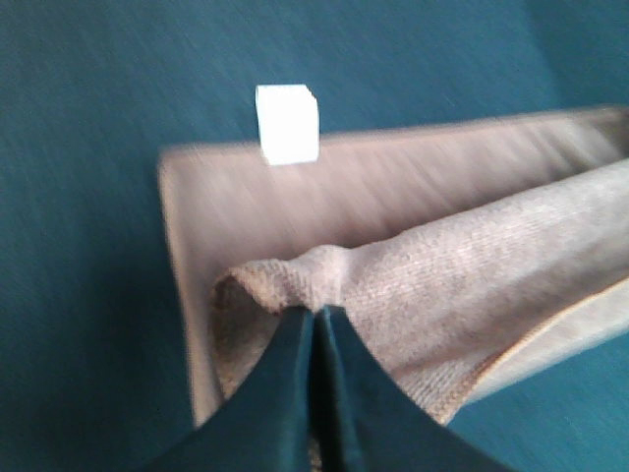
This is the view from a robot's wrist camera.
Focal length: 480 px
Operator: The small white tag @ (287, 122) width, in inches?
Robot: It measures about 1.3in.
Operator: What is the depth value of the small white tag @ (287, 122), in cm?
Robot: Looks like 25.9cm.
